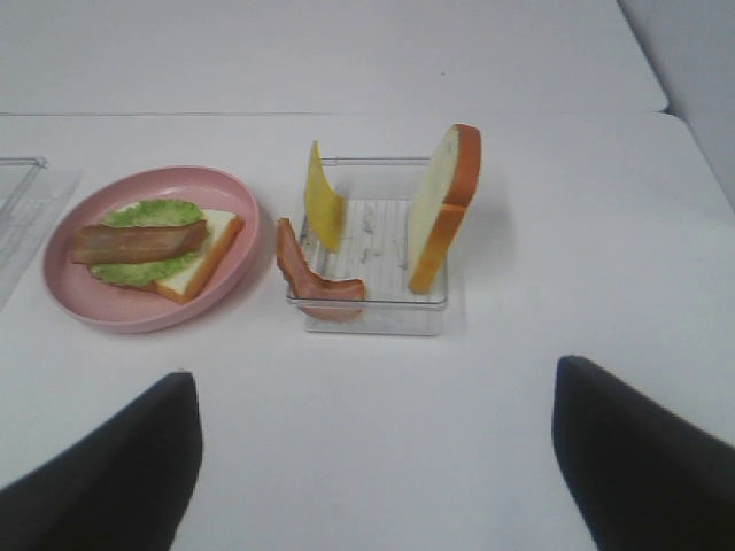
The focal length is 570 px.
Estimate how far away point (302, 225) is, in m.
0.516
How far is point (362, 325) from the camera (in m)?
0.487
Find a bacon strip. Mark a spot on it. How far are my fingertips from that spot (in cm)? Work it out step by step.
Where the fingertips would meet: at (368, 403), depth ≈ 12.0 cm
Bacon strip: at (98, 243), depth ≈ 54.2 cm
Forward = object depth - fingertip depth = 54.2 - 12.0 = 42.2 cm
Right of the fingertips ≈ -25.3 cm
Down from the fingertips ≈ -4.1 cm
Total distance = √(forward² + right² + down²) = √(42.2² + (-25.3)² + (-4.1)²) = 49.4 cm
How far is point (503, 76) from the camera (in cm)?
74.8
